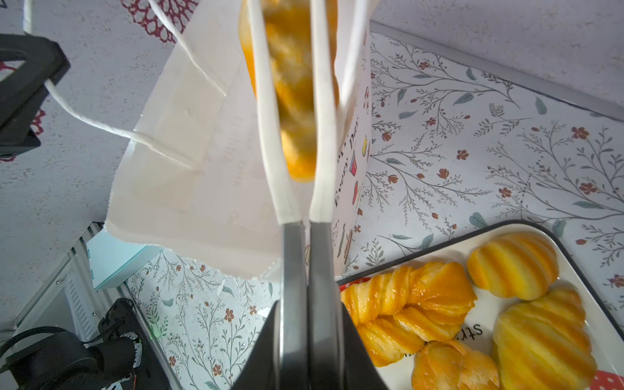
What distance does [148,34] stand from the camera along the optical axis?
1.408 feet

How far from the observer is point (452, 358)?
24.5 centimetres

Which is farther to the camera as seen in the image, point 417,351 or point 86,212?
point 86,212

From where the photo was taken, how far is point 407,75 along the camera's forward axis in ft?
1.324

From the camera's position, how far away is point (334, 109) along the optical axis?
7.7cm

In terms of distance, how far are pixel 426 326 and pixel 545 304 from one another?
0.130 meters

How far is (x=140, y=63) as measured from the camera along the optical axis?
0.444 meters

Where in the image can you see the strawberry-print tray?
(586, 292)

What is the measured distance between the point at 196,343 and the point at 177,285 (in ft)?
0.345

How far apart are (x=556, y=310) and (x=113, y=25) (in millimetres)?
757

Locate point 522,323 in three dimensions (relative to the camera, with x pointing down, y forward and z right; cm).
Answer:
(13.9, 24.1, 23.6)

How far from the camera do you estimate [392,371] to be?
290 mm

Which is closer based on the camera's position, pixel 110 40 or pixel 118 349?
pixel 118 349

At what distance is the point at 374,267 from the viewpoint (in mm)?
314

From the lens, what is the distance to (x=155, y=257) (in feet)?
1.483

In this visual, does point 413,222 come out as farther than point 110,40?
No

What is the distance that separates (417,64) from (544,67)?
0.607ft

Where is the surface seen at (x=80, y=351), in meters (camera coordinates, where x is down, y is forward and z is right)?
(0.217, 0.311, -0.328)
